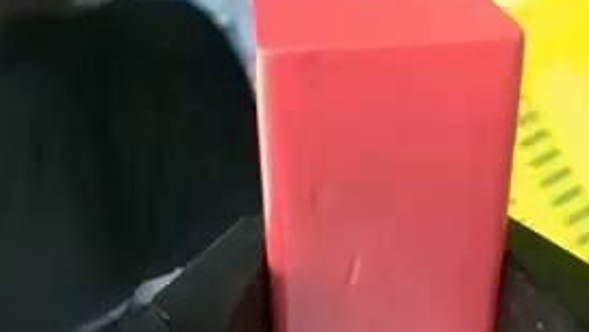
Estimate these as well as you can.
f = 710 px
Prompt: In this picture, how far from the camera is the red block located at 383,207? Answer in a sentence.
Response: The depth at the red block located at 383,207 is 8.4 cm.

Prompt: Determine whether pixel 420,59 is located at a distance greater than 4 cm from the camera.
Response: yes

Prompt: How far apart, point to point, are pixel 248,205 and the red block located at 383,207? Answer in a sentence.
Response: Taking depth into account, pixel 248,205 and the red block located at 383,207 are 55.9 cm apart.

